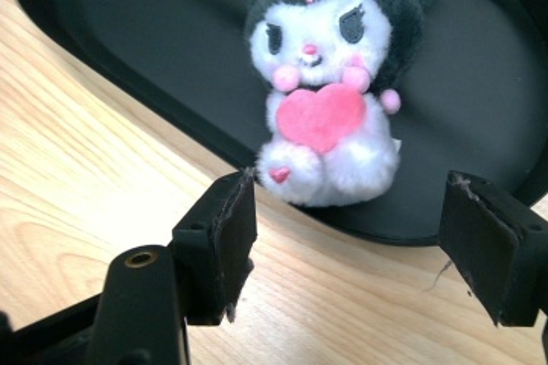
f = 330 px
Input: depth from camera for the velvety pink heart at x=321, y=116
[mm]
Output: Around 116 mm.
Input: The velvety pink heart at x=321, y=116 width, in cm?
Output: Around 2.9 cm.
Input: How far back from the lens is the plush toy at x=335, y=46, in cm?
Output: Around 12.2 cm.
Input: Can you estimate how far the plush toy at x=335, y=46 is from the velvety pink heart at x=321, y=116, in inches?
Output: Around 1.1 in.
